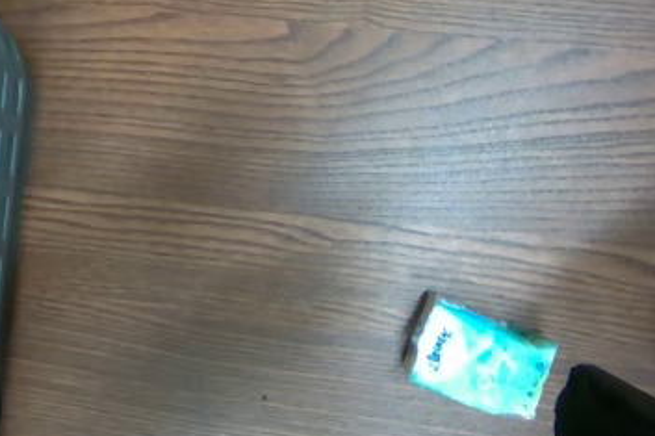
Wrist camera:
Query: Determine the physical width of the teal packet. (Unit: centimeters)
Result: Best guess: 4.9 cm.
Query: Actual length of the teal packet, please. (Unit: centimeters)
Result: It's about 7.7 cm long.
